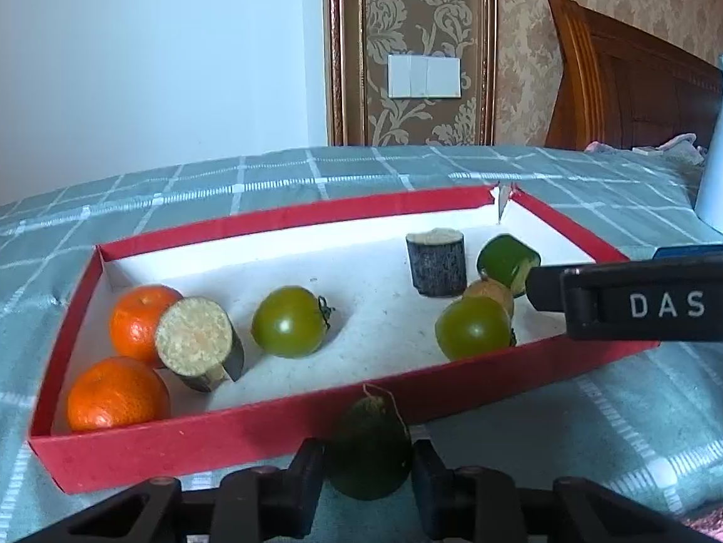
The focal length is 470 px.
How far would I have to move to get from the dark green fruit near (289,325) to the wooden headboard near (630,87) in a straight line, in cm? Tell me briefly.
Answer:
About 135.5 cm, straight-line.
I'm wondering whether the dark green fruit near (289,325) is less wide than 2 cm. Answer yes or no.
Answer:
no
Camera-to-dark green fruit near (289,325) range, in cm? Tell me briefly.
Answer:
21.0 cm, roughly.
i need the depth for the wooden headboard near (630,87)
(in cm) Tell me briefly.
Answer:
It's about 105.0 cm away.
